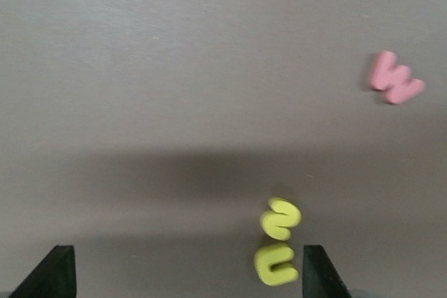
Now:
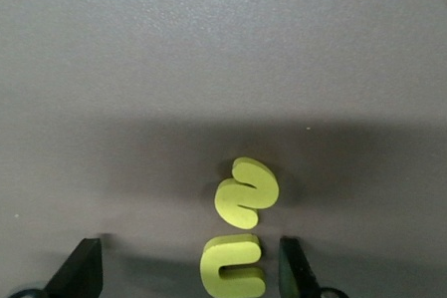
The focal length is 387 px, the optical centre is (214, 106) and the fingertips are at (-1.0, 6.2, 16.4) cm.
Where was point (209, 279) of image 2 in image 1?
[263, 272]
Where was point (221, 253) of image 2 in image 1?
[269, 257]
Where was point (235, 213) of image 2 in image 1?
[275, 231]
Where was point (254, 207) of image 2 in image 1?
[287, 226]
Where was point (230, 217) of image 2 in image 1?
[272, 233]
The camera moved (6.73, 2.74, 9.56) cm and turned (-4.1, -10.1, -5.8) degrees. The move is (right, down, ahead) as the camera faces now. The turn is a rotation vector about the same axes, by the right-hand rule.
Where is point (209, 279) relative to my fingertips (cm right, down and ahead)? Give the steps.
Match in image 1: (263, 272)
Lens distortion: small
With the camera's turn undone = (263, 272) rotated by (4.1, 10.1, 5.8) degrees = (316, 253)
Shift in x = 316 - 209 = 107 px
Pixels from centre = 316 - 214 = 102 px
Depth = (focal length * move right - pixels from centre * move ahead) / shift = (387 * 6.73 - 102 * 9.56) / 107 = (2604.51 - 975.12) / 107 = 1629.39 / 107 = 15.2 cm
Right of the camera = (x - centre x) * depth / focal length = (209 - 214) * 15.2 / 387 = -0.2 cm
Down from the camera = (y - centre y) * depth / focal length = (279 - 106) * 15.2 / 387 = 6.8 cm
From the fingertips = (right, down, depth) - fingertips = (-0.2, 6.8, 15.2) - (-1.0, 6.2, 16.4) = (0.8, 0.6, -1.2) cm
Would closing now pinch that exact spot? yes
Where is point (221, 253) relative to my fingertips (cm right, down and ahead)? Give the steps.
Match in image 1: (269, 257)
Lens distortion: small
With the camera's turn undone = (269, 257) rotated by (4.1, 10.1, 5.8) degrees = (324, 239)
Shift in x = 324 - 221 = 103 px
Pixels from centre = 324 - 214 = 110 px
Depth = (focal length * move right - pixels from centre * move ahead) / shift = (387 * 6.73 - 110 * 9.56) / 103 = (2604.51 - 1051.6) / 103 = 1552.91 / 103 = 15.1 cm
Right of the camera = (x - centre x) * depth / focal length = (221 - 214) * 15.1 / 387 = 0.3 cm
Down from the camera = (y - centre y) * depth / focal length = (253 - 106) * 15.1 / 387 = 5.7 cm
From the fingertips = (right, down, depth) - fingertips = (0.3, 5.7, 15.1) - (-1.0, 6.2, 16.4) = (1.3, -0.5, -1.3) cm
Would closing now pinch that exact spot? yes
